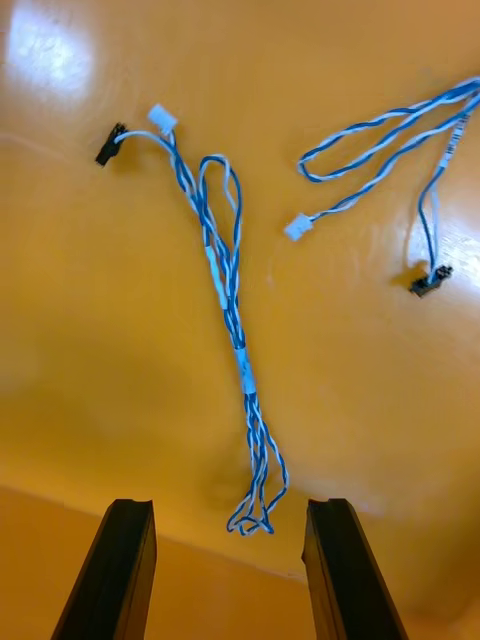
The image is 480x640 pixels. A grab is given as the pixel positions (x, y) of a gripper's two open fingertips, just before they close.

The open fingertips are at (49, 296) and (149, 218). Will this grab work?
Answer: No

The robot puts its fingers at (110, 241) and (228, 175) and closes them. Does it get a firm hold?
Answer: No

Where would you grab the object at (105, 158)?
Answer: [[67, 186], [178, 99]]

